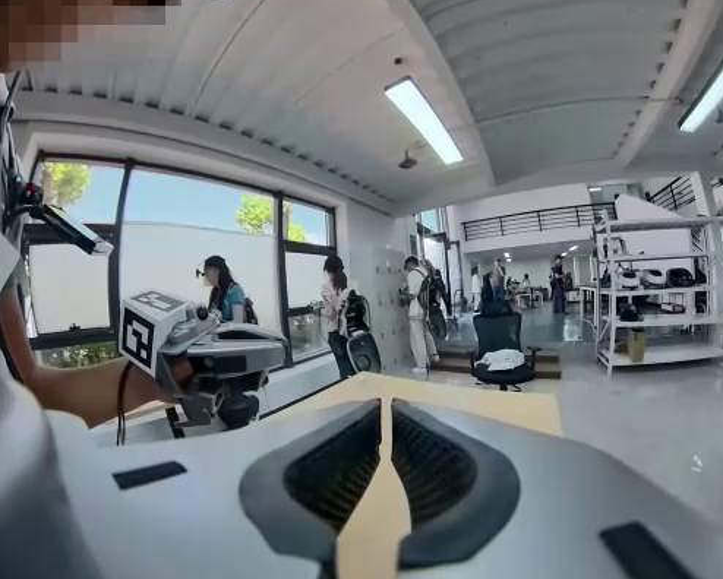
For the point at <190, 174> and the point at <406, 101>, how much farther from the camera is the first (m)?
0.58 meters

For the point at <483, 318> and the tabletop located at <504, 408>, how much farther from the camera is the first (m)?
1.43 meters

For the point at <316, 218> and the point at <196, 228>, how much farther from the camera is the first (m)?
1.14 meters

For the point at <512, 328> and the point at <508, 370>, how much farther from the camera is the first (m)?
0.29 meters

How much distance lies between the point at <316, 218> and the point at <483, 318>, point to point (m)?
2.48 meters

Estimate the true distance between the point at <512, 328> and the point at <406, 101>. In m, please.
2.16 meters

